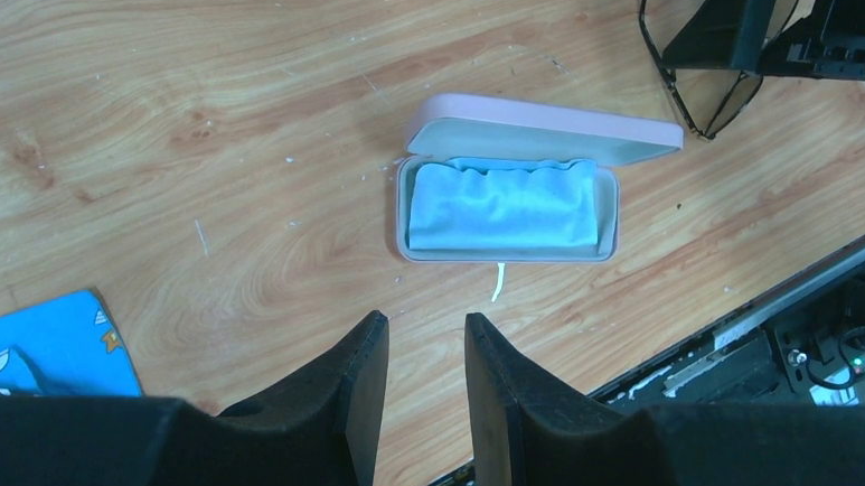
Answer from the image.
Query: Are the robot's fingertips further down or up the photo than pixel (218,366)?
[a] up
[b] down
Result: [a] up
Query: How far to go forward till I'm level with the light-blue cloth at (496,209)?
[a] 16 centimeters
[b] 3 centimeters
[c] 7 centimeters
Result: [a] 16 centimeters
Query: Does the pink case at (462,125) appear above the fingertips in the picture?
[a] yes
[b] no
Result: [a] yes
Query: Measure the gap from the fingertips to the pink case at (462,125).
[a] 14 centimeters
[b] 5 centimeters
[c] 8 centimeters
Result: [a] 14 centimeters
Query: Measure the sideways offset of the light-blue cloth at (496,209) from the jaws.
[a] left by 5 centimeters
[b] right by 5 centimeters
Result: [b] right by 5 centimeters
